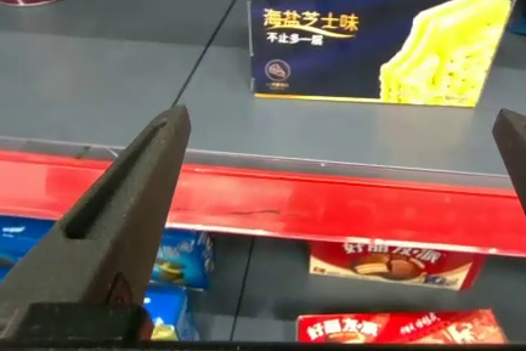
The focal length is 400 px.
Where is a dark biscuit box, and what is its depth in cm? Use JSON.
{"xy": [379, 9], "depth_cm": 26.5}
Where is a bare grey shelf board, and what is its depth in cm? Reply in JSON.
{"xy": [368, 134], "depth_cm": 27.7}
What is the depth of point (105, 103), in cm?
28.4
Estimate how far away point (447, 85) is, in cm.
29.9
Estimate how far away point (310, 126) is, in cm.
28.0
